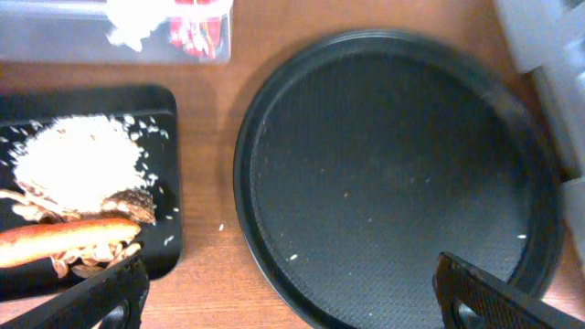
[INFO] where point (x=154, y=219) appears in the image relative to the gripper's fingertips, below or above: above
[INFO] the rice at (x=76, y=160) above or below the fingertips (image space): above
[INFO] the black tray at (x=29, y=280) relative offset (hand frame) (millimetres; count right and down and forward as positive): [-242, 142, 125]
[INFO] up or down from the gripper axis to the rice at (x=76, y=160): down
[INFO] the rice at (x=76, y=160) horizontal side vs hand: left
